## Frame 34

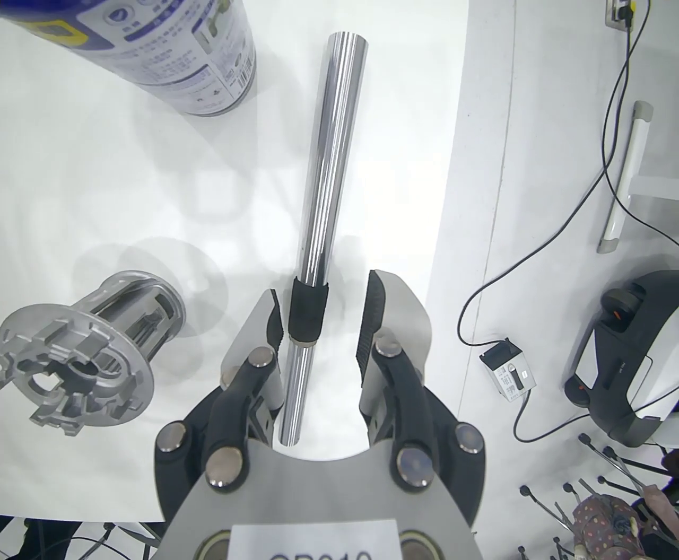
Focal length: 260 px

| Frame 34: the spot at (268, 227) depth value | 0.133 m |
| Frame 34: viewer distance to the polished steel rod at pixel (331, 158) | 0.115 m |
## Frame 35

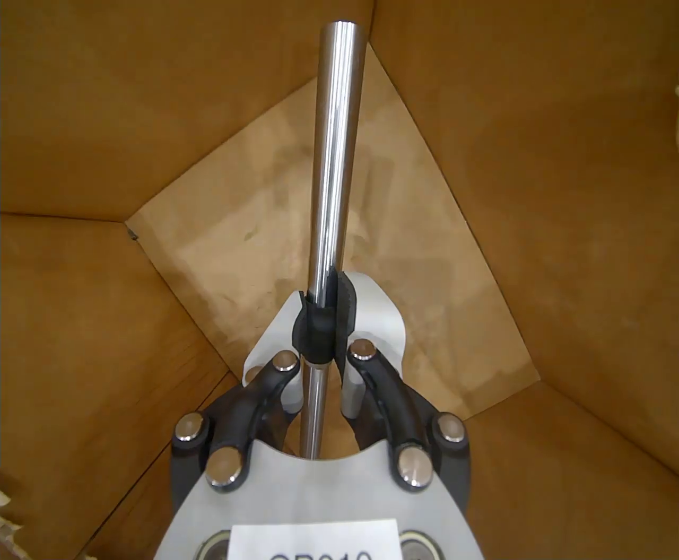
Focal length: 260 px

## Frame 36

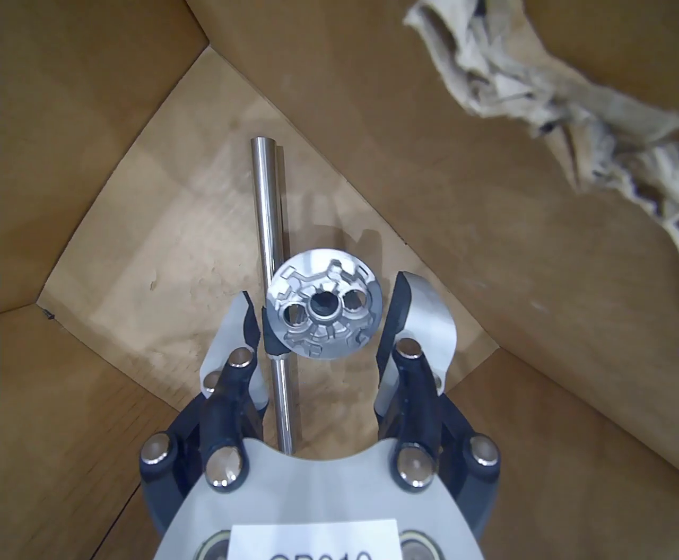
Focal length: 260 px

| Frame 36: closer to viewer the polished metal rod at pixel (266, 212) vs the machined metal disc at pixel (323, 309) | the machined metal disc |
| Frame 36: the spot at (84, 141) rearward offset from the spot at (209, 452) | 0.060 m |
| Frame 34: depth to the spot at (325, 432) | 0.196 m |
